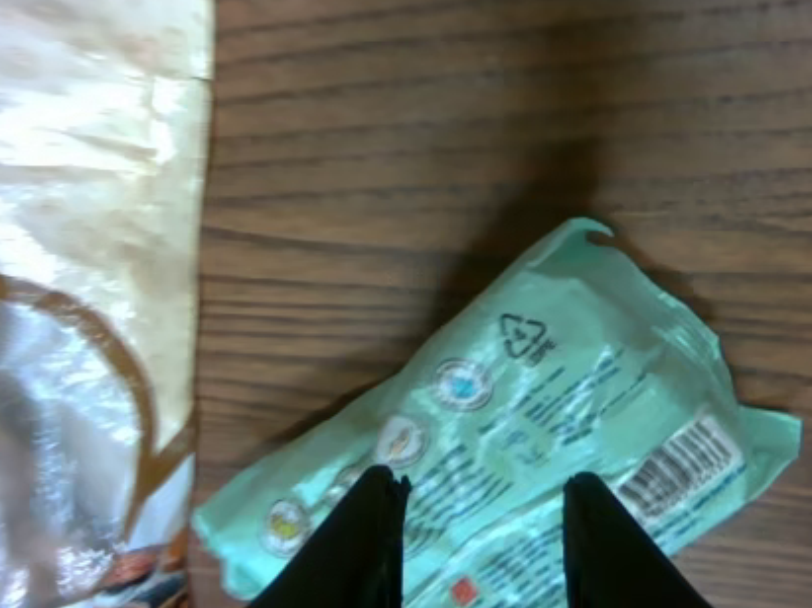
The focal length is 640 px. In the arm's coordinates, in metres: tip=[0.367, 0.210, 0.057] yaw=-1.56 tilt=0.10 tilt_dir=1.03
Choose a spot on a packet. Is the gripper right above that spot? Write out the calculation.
Packet: at (568, 381)
Going straight down, the gripper lands at: (512, 385)
Offset right in the image ≈ 0.010 m
Offset up in the image ≈ 0.002 m
Image right, in the arm's axes = (cos(yaw), sin(yaw)) = (cos(-1.56), sin(-1.56)) = (0.011, -1.000)
Image up, in the arm's axes = (-sin(yaw), cos(yaw)) = (1.000, 0.011)
Move = offset right * image right + offset up * image up = 0.010 * (0.011, -1.000) + 0.002 * (1.000, 0.011) = (0.002, -0.010) m
New position = tip + move = (0.367, 0.210) + (0.002, -0.010) = (0.369, 0.200) m
Length of the move = sqrt(0.002^2 + (-0.010)^2) = 0.010 m
Lined up (within 0.02 m)? 0.010 < 0.02, so yes
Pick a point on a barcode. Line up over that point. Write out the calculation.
Barcode: at (698, 455)
Going straight down, the gripper lands at: (512, 385)
Offset right in the image ≈ 0.037 m
Offset up in the image ≈ -0.012 m
Image right, in the arm's axes = (cos(yaw), sin(yaw)) = (cos(-1.56), sin(-1.56)) = (0.011, -1.000)
Image up, in the arm's axes = (-sin(yaw), cos(yaw)) = (1.000, 0.011)
Move = offset right * image right + offset up * image up = 0.037 * (0.011, -1.000) + (-0.012) * (1.000, 0.011) = (-0.012, -0.037) m
New position = tip + move = (0.367, 0.210) + (-0.012, -0.037) = (0.355, 0.173) m
Length of the move = sqrt((-0.012)^2 + (-0.037)^2) = 0.039 m
Lined up already (within 0.02 m)? 0.039 >= 0.02, so no
